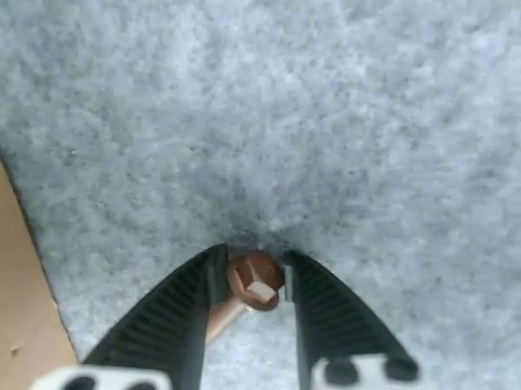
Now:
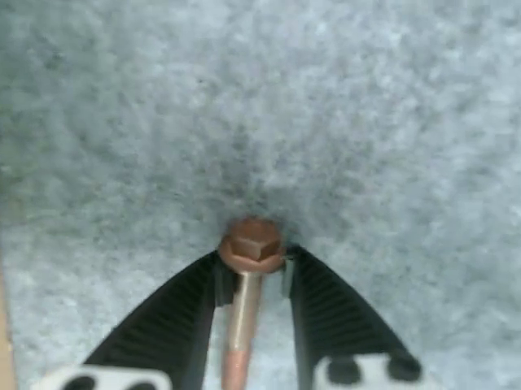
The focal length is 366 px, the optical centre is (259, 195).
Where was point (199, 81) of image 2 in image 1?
[192, 149]
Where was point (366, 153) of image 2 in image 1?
[364, 180]
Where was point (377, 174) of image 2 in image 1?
[379, 196]
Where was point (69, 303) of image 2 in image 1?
hidden
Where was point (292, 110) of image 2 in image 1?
[280, 155]
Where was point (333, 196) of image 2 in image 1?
[340, 225]
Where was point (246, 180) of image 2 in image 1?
[254, 226]
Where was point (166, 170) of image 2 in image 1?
[182, 229]
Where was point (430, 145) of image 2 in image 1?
[424, 160]
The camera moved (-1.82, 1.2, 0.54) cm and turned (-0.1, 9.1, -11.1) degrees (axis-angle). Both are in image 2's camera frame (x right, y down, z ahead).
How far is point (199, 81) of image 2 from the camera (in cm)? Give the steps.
Same point in image 1: (192, 149)
Lens distortion: small
Corrected for the turn = (192, 149) rotated by (0.1, -9.1, 11.1) degrees = (141, 128)
Shift in x = 141 - 199 = -58 px
Pixels from centre = 141 - 259 = -118 px
Depth = (focal length * move right - pixels from centre * move ahead) / shift = (366 * (-1.82) - (-118) * 0.54) / (-58) = (-666.12 - (-63.72)) / (-58) = -602.4 / (-58) = 10.4 cm
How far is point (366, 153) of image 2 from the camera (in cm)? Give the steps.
Same point in image 1: (364, 180)
Lens distortion: small
Corrected for the turn = (364, 180) rotated by (0.1, -9.1, 11.1) degrees = (305, 194)
Shift in x = 305 - 366 = -61 px
Pixels from centre = 305 - 259 = 46 px
Depth = (focal length * move right - pixels from centre * move ahead) / shift = (366 * (-1.82) - 46 * 0.54) / (-61) = (-666.12 - 24.84) / (-61) = -690.96 / (-61) = 11.3 cm
